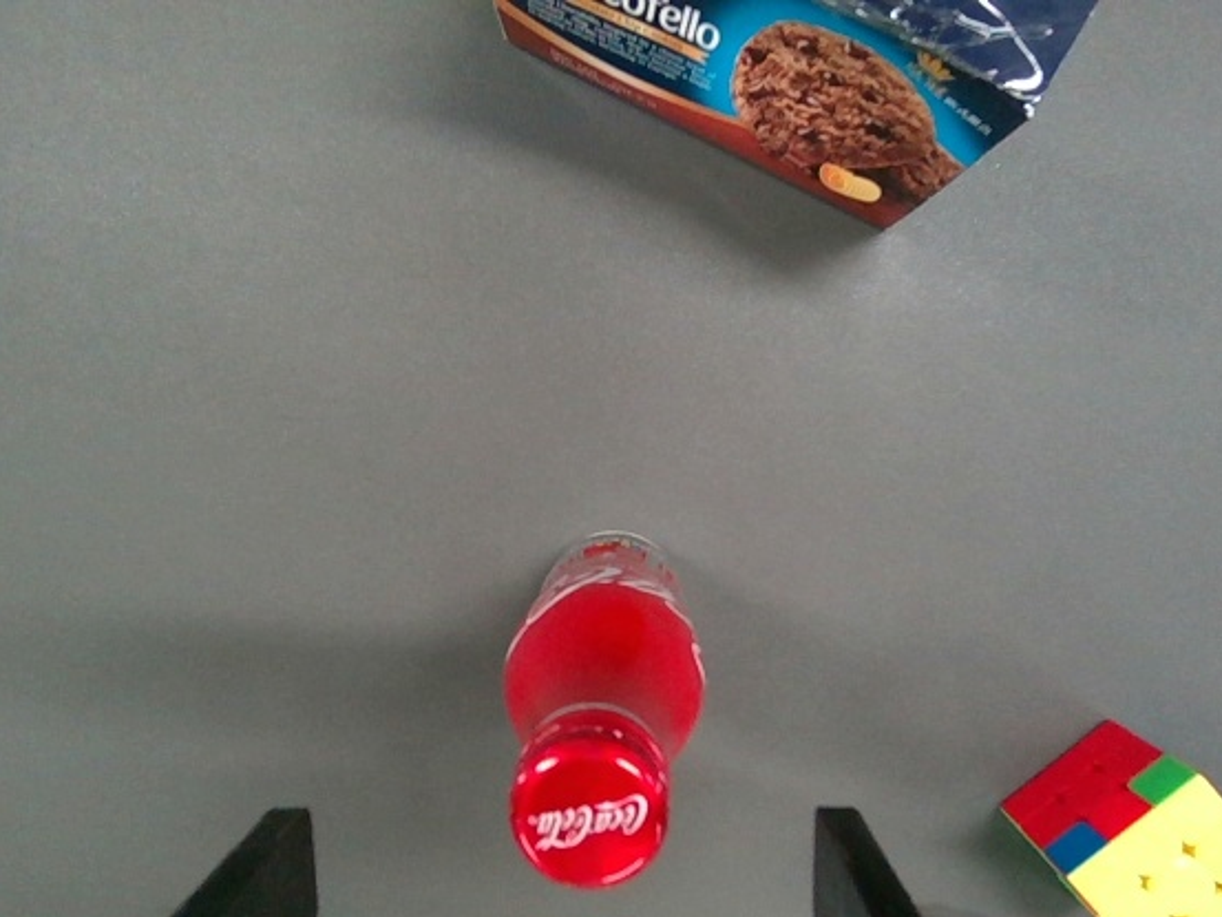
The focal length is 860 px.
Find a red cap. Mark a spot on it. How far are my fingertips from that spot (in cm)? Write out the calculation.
Where the fingertips would meet: at (556, 823), depth: about 15.5 cm
Red cap: at (591, 774), depth: about 14.1 cm
Ahead = object depth - fingertip depth = 14.1 - 15.5 = -1.4 cm
Right of the fingertips: about 0.7 cm
Down from the fingertips: about -1.3 cm
Straight-line distance = sqrt(ahead^2 + right^2 + down^2) = sqrt((-1.4)^2 + 0.7^2 + (-1.3)^2) = 2.0 cm
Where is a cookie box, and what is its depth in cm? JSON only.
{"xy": [867, 100], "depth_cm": 23.2}
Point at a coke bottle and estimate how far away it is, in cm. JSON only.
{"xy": [606, 679], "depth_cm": 17.1}
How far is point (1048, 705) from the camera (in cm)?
33.0
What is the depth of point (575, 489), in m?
0.323
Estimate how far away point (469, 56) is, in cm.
30.5
